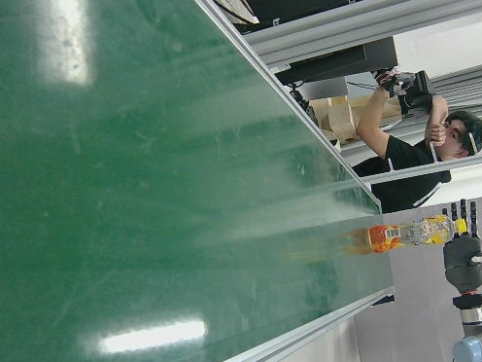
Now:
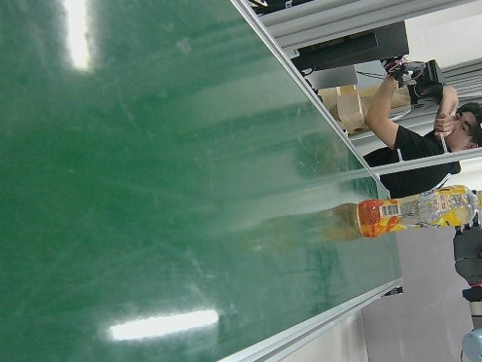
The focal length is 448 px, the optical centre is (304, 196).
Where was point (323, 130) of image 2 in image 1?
[310, 143]
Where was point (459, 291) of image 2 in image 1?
[450, 299]
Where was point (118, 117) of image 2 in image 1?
[110, 131]
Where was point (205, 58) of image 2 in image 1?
[195, 73]
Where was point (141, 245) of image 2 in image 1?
[133, 255]
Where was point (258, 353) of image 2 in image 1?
[248, 361]
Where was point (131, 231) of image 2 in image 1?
[123, 241]
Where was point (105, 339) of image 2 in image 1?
[98, 346]
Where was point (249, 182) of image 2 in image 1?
[239, 193]
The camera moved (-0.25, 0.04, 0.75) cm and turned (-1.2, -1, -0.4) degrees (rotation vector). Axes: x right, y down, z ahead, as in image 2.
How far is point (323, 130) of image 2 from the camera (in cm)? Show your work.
Match in image 1: (310, 143)
Lens distortion: small
Without the rotation = (310, 143) rotated by (1.2, 1, 0.4) degrees = (318, 134)
Disparity in x = 318 - 323 = -5 px, too small to triangulate
Depth ≈ 62.4 cm
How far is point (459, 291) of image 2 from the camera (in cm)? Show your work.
Match in image 1: (450, 299)
Lens distortion: small
Without the rotation = (450, 299) rotated by (1.2, 1, 0.4) degrees = (457, 291)
Disparity in x = 457 - 459 = -2 px, too small to triangulate
Depth ≈ 160.4 cm
